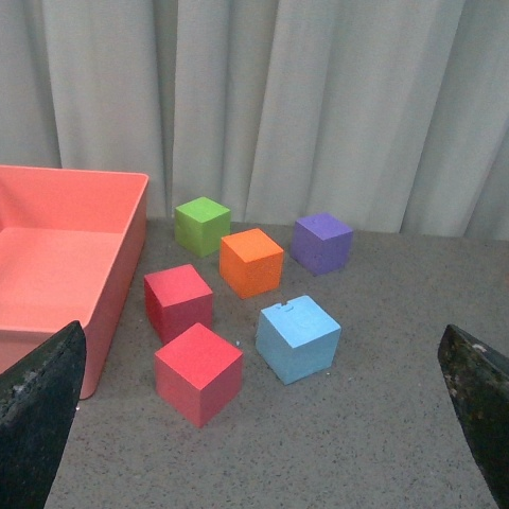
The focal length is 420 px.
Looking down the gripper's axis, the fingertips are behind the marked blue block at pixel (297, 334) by 24.9 centimeters.
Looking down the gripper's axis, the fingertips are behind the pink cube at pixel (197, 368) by 20.1 centimeters.
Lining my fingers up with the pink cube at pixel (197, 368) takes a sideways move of 2.8 centimeters to the left.
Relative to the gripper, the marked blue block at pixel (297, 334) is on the right.
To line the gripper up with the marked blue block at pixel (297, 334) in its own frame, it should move 6.8 centimeters to the right and 20.3 centimeters down.
